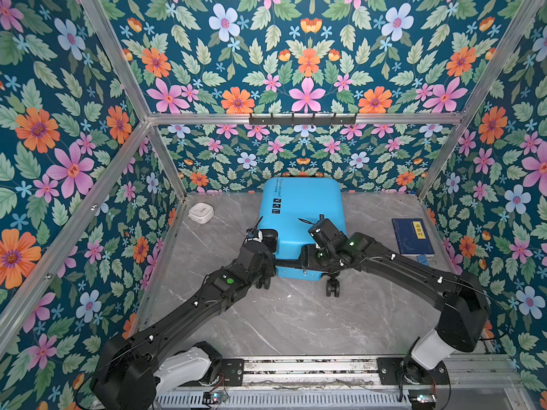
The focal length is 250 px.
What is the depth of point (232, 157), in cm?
110.2
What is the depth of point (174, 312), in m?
0.49
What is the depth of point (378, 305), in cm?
88.4
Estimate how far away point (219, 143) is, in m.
1.04
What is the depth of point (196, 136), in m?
1.01
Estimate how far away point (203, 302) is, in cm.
51.3
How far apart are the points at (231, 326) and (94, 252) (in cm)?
47.2
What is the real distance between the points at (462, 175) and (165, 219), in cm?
126.2
